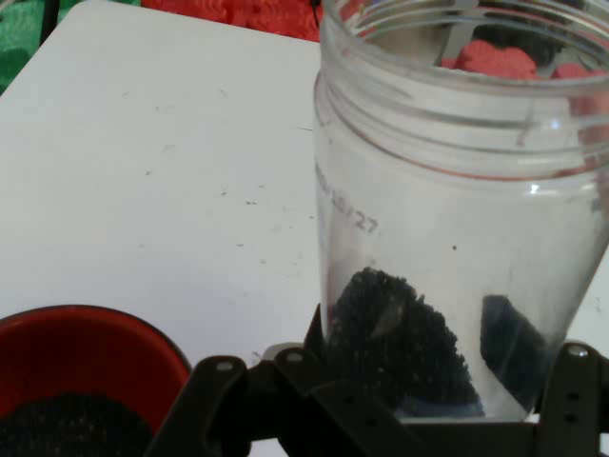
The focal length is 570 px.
measured depth of the linkage near [286, 408] ... 13 centimeters
depth offset the spot at pixel [52, 91] relative to the spot at pixel [117, 337] ... 22 centimeters
farther target (the spot at pixel [155, 49], the spot at pixel [186, 183]) ... the spot at pixel [155, 49]
the spot at pixel [54, 38] z distance from camera ... 63 centimeters
spatial distance the linkage near [286, 408] to the spot at pixel [569, 424] ... 6 centimeters
range to the spot at pixel [371, 434] ... 10 centimeters
